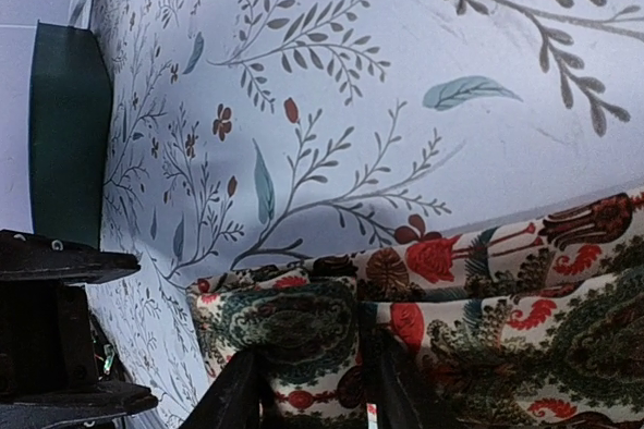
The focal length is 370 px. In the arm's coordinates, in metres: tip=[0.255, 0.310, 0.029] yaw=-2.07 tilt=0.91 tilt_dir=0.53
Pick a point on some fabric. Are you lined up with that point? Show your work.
Fabric: at (527, 319)
Going straight down, the gripper lands at: (364, 342)
Error right in the image ≈ 0.052 m
Error up in the image ≈ 0.022 m
Image right, in the arm's axes = (cos(yaw), sin(yaw)) = (cos(-2.07), sin(-2.07)) = (-0.479, -0.878)
Image up, in the arm's axes = (-sin(yaw), cos(yaw)) = (0.878, -0.479)
Move = error right · image right + error up · image up = 0.052 · (-0.479, -0.878) + 0.022 · (0.878, -0.479) = (-0.006, -0.056) m
Goal = tip + move = (0.255, 0.310) + (-0.006, -0.056) = (0.249, 0.254) m
Distance to move = √((-0.006)² + (-0.056)²) = 0.056 m
Lined up (within 0.02 m)? 0.056 ≥ 0.02, so no
